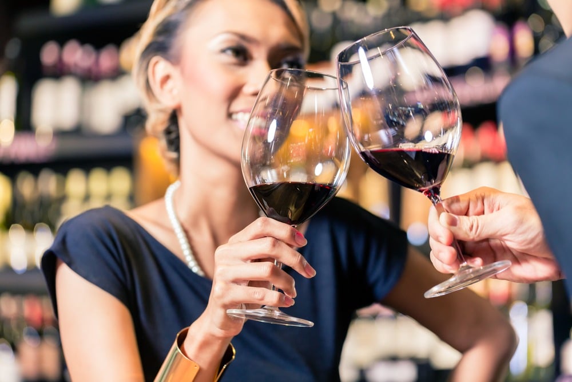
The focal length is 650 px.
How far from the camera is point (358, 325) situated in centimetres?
261

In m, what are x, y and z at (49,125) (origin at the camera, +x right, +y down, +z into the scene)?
(-1.17, -0.33, 3.21)

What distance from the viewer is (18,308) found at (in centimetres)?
322

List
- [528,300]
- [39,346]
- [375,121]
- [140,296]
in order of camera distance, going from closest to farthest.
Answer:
[375,121], [140,296], [528,300], [39,346]

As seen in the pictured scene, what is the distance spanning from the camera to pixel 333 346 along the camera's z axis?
48.1 inches

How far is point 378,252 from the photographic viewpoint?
1.30m

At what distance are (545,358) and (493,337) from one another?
51.0 inches

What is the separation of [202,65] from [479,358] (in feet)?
2.49

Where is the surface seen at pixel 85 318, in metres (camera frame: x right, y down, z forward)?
(-0.32, 0.20, 1.03)

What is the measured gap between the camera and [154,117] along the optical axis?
1421mm

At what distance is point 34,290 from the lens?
3.10 meters

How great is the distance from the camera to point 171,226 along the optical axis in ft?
4.18

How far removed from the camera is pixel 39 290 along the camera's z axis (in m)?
2.90

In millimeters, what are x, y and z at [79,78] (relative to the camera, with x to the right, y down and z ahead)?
(-1033, -560, 3240)

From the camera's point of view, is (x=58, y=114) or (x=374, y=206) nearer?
(x=374, y=206)

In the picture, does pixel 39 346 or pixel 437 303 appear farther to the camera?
pixel 39 346

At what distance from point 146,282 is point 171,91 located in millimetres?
411

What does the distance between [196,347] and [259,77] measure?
534 mm

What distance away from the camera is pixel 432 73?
0.70 meters

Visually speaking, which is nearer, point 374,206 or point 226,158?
point 226,158

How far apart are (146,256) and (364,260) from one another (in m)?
0.43

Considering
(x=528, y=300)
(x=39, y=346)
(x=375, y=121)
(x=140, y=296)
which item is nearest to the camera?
(x=375, y=121)

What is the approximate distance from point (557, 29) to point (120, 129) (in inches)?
75.1
